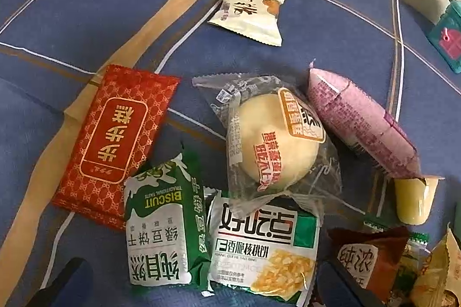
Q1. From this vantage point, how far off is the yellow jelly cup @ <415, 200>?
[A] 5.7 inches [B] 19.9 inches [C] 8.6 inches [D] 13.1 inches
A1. [A]

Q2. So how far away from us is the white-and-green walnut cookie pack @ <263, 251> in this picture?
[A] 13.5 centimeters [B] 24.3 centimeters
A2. [A]

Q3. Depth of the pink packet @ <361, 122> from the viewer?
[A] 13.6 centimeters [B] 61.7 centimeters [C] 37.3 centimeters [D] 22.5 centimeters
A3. [A]

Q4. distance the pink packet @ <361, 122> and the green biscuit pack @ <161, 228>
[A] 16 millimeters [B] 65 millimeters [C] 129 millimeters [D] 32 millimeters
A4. [C]

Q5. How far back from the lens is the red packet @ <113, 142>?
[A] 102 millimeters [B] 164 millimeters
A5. [B]

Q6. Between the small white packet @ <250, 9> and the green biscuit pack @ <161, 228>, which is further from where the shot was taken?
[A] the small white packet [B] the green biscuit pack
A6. [A]

